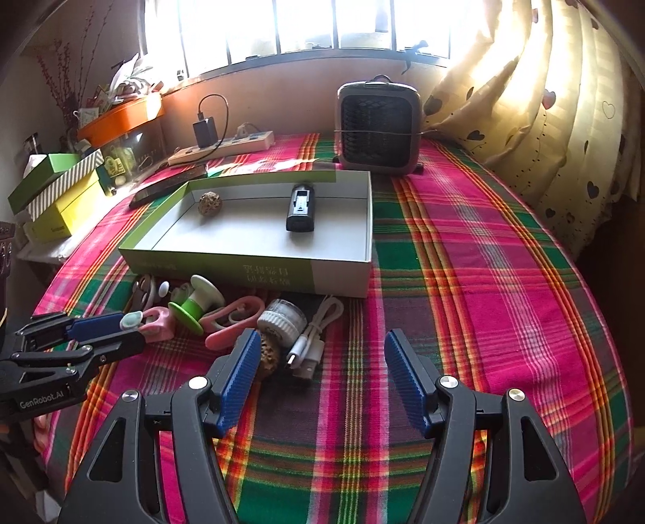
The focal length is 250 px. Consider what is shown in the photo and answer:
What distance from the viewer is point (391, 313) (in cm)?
16.6

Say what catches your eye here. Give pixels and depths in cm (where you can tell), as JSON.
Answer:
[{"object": "white round cap", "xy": [281, 318], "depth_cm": 14.0}, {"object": "walnut", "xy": [267, 355], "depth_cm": 13.1}, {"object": "white USB cable", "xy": [310, 346]}, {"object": "power strip", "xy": [221, 146], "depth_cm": 45.0}, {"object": "small heater", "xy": [379, 125], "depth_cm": 27.3}]

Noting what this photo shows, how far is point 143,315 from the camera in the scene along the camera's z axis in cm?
14.9

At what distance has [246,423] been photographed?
0.118 m

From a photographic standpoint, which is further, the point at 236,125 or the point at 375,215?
the point at 236,125

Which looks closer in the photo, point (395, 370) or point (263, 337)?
point (395, 370)

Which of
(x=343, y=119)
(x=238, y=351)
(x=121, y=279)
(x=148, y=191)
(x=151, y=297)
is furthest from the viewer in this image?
(x=148, y=191)

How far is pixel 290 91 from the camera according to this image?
49.1cm

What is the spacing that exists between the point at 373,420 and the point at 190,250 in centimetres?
22.6

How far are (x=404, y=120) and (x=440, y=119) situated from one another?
0.914ft

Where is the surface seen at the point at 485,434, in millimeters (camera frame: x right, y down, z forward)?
(96, 95, 96)

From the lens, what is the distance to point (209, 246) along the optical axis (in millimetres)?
233

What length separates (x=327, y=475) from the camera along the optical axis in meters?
0.095

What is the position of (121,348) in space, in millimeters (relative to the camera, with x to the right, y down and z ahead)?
(-131, 51, 119)

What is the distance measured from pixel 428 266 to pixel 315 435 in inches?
6.10

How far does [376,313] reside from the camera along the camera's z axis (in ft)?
0.549

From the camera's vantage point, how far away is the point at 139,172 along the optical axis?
0.506 m

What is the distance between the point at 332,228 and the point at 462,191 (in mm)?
205
